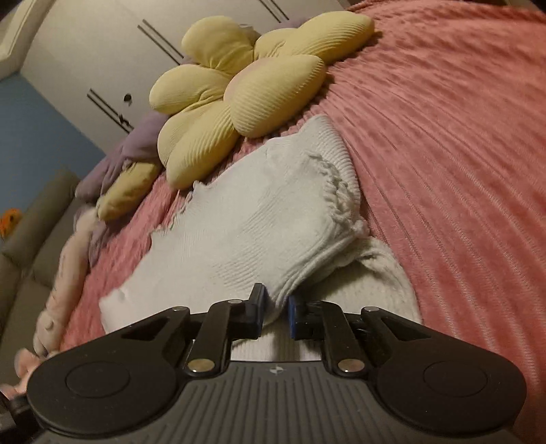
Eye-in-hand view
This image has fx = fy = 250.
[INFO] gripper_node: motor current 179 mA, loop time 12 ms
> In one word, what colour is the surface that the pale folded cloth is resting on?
Red
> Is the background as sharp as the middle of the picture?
No, the far background looks softer and blurrier than the middle.
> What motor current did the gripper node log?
179 mA
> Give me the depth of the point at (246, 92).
I'd estimate 12.0 inches.
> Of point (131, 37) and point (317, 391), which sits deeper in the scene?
Point (131, 37), I'd say.
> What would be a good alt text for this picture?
A black gripper holds a pale folded cloth on a reddish surface, with yellow cushions behind it.
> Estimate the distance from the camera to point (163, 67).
The camera is 61.5 inches from point (163, 67).
